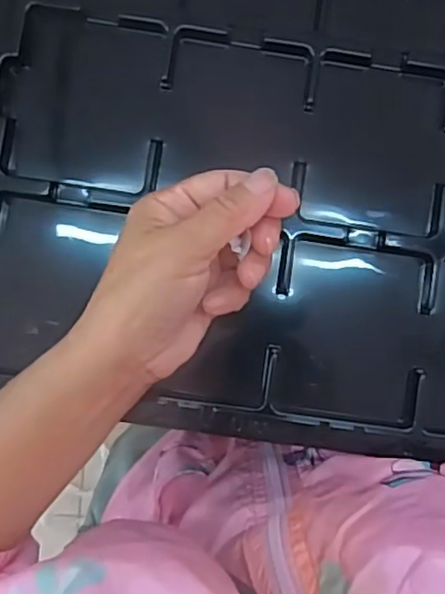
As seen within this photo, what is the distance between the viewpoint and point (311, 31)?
35.7 centimetres

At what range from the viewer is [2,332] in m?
0.358

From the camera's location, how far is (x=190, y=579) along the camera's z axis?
0.785ft

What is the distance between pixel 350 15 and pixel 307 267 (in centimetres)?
15.7

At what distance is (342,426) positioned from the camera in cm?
33.3

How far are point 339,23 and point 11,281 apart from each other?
0.247 metres

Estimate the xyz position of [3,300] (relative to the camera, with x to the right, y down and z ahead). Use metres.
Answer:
(-0.123, 0.000, 0.360)

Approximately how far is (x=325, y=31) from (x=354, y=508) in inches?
10.52

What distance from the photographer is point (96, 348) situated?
10.54 inches

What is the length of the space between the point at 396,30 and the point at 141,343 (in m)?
0.244

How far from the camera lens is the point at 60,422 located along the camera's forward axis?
27.8cm

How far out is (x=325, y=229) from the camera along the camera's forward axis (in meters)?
0.331

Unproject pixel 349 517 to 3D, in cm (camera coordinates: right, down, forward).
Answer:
(5.8, 9.7, 27.7)

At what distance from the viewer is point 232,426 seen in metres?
0.335

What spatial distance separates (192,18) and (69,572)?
287 millimetres

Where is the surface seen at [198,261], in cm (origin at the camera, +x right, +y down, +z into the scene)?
(-0.9, -1.6, 26.2)

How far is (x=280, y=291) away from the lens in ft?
1.125
